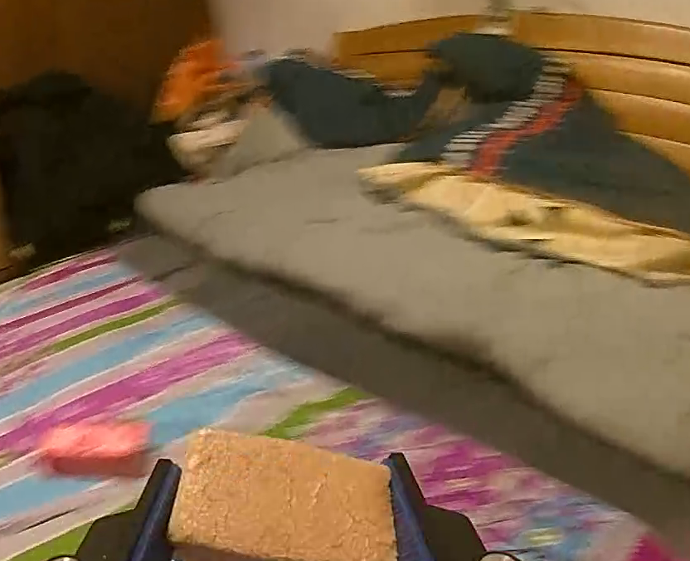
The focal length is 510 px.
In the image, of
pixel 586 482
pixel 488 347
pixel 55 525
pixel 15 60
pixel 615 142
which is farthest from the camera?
pixel 15 60

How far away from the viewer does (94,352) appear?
2.482 feet

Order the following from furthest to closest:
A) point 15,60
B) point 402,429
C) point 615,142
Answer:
point 15,60 → point 615,142 → point 402,429

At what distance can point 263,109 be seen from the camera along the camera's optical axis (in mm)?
1512

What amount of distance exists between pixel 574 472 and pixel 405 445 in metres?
0.19

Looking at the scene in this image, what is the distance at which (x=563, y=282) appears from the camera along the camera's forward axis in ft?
2.28

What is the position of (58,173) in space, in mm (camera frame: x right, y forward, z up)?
(-967, 1528, 401)

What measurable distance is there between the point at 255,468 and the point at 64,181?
175.9 cm

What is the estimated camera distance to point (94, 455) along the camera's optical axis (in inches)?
19.04

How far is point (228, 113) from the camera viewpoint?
1844mm

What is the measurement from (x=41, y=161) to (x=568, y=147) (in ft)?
5.21

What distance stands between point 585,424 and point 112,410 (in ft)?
1.97

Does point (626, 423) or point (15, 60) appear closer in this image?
point (626, 423)

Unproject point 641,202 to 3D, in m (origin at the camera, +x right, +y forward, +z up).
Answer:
(0.511, 0.762, 0.147)

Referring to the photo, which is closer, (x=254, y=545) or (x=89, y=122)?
(x=254, y=545)

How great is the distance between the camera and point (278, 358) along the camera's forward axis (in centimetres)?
72.1

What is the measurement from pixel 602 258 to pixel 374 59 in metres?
1.17

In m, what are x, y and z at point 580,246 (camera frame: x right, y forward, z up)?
(0.387, 0.773, 0.065)

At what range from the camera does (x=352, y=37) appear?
66.07 inches

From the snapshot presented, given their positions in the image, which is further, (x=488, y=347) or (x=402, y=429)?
(x=488, y=347)

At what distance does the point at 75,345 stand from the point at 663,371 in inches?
34.55

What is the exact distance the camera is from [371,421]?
0.58 m

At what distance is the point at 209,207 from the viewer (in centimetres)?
121.4
